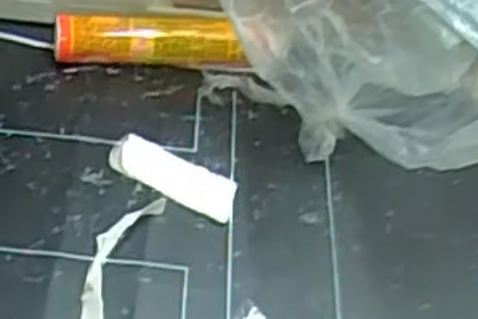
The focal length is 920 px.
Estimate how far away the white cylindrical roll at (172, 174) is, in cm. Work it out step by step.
Endpoints: (111, 149), (233, 206)
Real span ≈ 6.9 cm
Apparent span = √((233 − 111)² + (206 − 149)²) = 135 px
Depth = focal length × real span / apparent span = 920 × 6.9 / 135 = 47.0 cm
